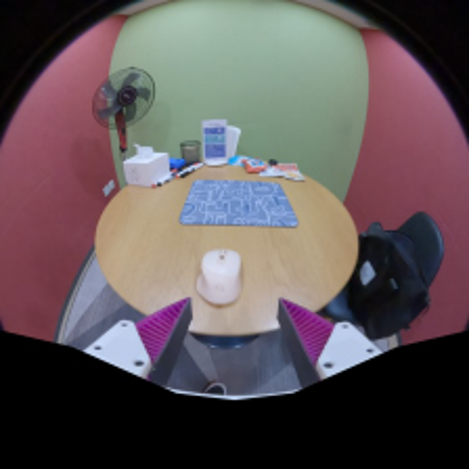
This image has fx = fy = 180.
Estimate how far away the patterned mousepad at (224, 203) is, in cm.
52.4
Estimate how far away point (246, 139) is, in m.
1.385
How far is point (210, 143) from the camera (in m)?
0.687
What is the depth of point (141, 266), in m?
0.325
